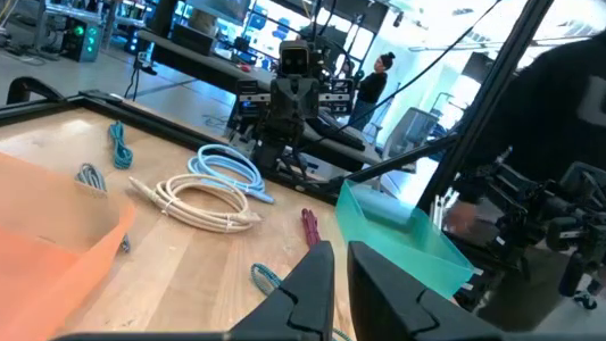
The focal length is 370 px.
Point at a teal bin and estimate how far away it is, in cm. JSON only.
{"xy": [436, 266], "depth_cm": 54.4}
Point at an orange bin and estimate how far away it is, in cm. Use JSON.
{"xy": [32, 229], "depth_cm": 33.5}
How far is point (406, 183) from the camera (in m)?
0.87
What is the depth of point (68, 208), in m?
0.33
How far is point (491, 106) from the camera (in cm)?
73.9
